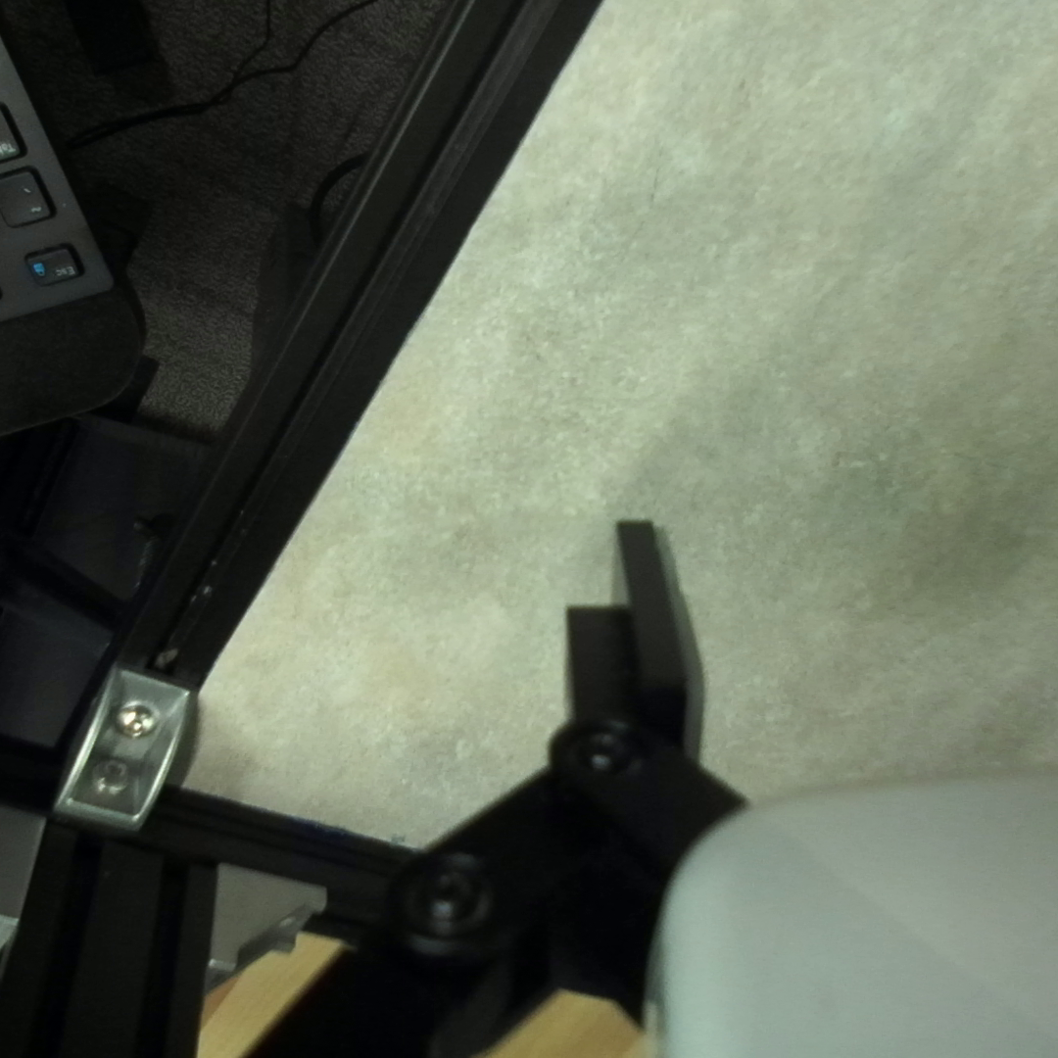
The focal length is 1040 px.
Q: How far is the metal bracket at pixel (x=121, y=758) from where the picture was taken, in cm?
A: Around 23.9 cm.
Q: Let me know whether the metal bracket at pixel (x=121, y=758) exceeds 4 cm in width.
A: No.
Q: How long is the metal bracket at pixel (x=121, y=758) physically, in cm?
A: Around 3.4 cm.
